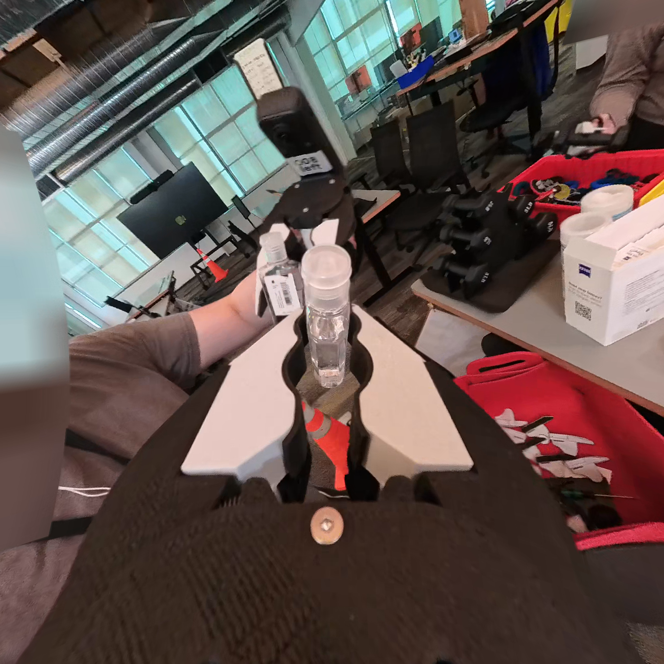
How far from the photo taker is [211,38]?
13.087ft

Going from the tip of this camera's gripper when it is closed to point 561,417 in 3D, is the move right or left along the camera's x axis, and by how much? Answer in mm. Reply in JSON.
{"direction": "right", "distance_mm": 663}

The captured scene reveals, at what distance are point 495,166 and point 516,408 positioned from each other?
319.6cm

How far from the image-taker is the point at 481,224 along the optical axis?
0.777 m

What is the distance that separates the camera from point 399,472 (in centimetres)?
6.5

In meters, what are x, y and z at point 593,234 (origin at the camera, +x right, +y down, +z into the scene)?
(0.534, -0.199, 0.568)

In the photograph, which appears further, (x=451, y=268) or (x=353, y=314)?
(x=451, y=268)

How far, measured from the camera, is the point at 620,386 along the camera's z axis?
0.551 meters

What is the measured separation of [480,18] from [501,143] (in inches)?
50.20

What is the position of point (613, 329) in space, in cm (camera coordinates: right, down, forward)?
(58.8, -0.5, 58.2)

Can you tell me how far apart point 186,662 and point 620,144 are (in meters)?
1.290

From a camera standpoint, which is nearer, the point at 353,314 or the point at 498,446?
the point at 498,446

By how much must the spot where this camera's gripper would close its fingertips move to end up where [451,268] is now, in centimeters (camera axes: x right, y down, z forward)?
(38.7, -19.0, 74.2)

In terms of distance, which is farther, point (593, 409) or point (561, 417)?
point (561, 417)

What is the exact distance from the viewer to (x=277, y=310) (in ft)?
0.826

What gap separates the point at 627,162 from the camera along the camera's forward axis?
84.0 cm

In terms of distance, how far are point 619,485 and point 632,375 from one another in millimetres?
315

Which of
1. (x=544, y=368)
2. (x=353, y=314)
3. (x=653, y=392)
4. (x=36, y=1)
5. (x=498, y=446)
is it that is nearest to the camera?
(x=498, y=446)

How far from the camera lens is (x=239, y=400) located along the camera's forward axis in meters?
0.081

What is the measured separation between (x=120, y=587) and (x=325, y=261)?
0.292ft

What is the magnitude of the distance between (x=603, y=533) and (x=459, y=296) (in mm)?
648

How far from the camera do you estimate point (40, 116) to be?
10.311 ft

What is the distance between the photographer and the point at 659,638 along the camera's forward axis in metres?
0.499

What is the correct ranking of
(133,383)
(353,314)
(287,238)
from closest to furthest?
(353,314), (287,238), (133,383)

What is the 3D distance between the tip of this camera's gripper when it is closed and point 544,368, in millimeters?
798

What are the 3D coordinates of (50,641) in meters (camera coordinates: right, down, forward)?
(-0.042, 0.046, 0.041)

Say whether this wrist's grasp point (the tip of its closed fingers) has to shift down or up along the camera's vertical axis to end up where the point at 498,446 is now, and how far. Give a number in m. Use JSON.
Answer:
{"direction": "down", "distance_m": 0.041}
